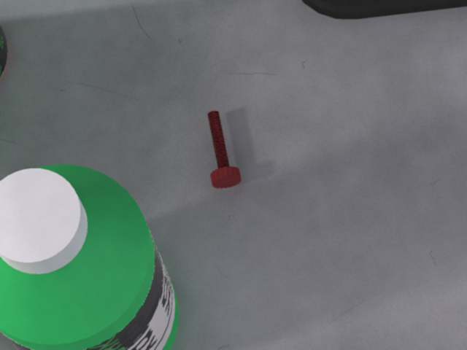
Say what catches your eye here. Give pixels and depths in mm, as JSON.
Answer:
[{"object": "bolt", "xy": [224, 170], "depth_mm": 534}]

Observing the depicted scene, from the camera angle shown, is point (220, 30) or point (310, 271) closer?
point (310, 271)

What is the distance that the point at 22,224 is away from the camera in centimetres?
40.3

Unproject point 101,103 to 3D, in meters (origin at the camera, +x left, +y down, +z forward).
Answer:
(0.055, -0.030, 0.560)

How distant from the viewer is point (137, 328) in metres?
0.459

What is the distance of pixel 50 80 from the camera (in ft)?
1.853

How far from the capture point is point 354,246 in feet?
1.745

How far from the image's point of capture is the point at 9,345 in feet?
1.730

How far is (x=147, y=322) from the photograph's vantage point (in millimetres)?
466

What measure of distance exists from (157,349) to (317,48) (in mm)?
148

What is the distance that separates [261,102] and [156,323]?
0.392 ft

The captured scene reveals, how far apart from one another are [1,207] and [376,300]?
17.8cm

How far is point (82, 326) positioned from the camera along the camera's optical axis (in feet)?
1.406

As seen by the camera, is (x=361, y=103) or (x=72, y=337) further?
(x=361, y=103)

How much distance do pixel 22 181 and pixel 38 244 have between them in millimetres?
21

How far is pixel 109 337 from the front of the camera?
0.444 m

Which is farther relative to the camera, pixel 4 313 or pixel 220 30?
pixel 220 30

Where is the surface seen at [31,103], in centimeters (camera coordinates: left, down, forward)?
(8.5, -3.0, 56.2)
